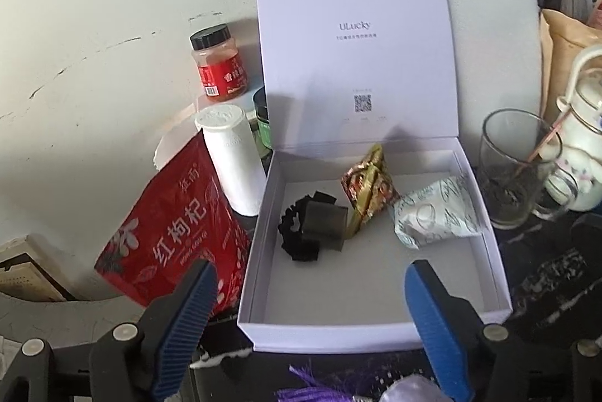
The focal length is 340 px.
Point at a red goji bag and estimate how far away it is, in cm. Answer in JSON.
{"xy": [173, 232], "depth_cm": 26.8}
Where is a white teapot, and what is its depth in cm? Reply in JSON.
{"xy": [595, 132], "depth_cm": 26.2}
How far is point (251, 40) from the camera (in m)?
0.522
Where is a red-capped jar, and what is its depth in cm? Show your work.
Location: (219, 65)
Endpoints: (197, 70), (241, 56)
Apparent span = sqrt((241 - 197)**2 + (70 - 56)**2) = 46 px
Physical span ~ 6.8 cm
Distance = focal length * physical span / apparent span = 340 * 6.8 / 46 = 50.3 cm
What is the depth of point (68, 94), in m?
0.463
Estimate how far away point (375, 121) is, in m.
0.392
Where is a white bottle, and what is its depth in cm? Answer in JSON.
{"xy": [233, 165], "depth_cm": 36.6}
